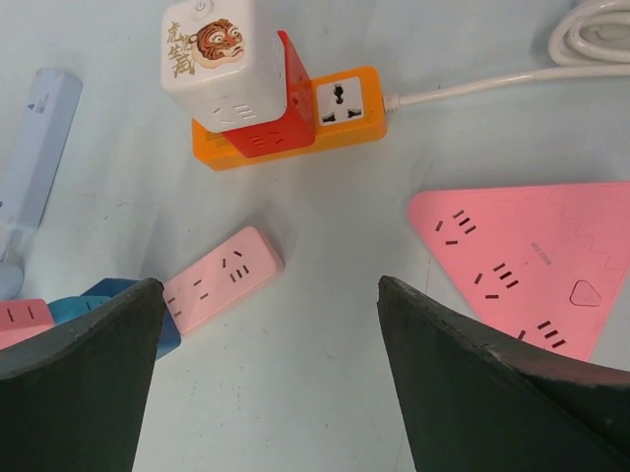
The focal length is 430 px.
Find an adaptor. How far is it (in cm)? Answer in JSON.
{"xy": [222, 51], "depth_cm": 21.7}
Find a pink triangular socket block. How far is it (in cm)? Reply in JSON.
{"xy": [535, 246], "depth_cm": 25.6}
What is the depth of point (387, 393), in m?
0.309
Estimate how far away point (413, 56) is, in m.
0.339
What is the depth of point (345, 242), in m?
0.336
